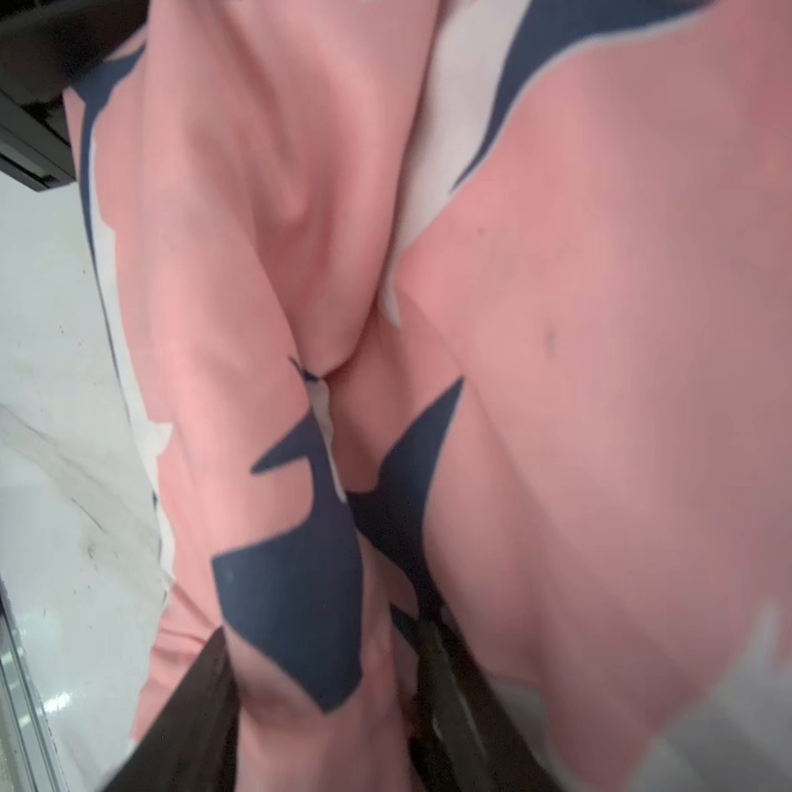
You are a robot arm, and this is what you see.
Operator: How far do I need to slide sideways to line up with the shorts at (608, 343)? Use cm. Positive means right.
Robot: +3.7
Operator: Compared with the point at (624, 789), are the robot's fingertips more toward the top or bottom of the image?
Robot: top
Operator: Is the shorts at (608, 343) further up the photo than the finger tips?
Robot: yes
